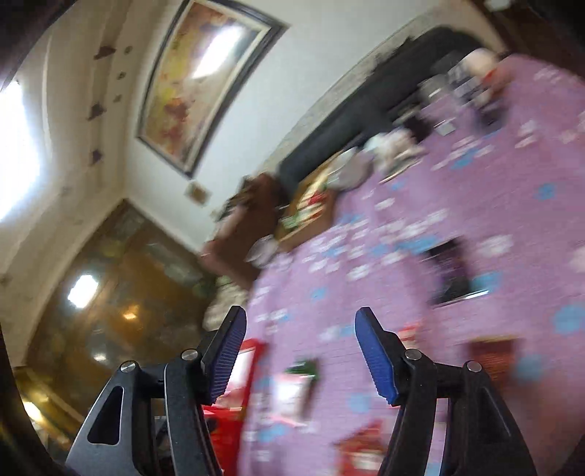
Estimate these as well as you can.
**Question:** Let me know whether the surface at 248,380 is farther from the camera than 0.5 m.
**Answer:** nope

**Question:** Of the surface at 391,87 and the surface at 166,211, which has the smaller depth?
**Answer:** the surface at 391,87

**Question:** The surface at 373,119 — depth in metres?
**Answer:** 1.128 m

